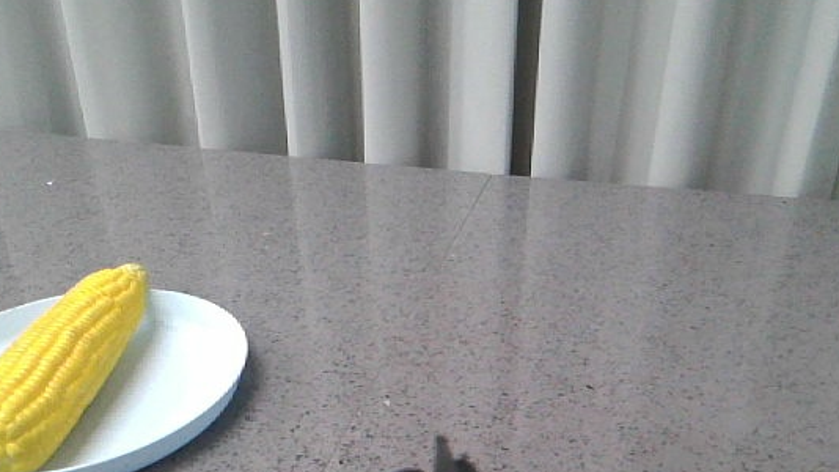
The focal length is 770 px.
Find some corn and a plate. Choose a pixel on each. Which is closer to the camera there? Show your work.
Corn: at (46, 368), depth ~ 39.0 cm
Plate: at (186, 372), depth ~ 45.8 cm
Comparison: 39.0 < 45.8
Closer: corn
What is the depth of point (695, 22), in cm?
67.9
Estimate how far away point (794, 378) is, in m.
0.460
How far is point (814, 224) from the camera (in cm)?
66.8
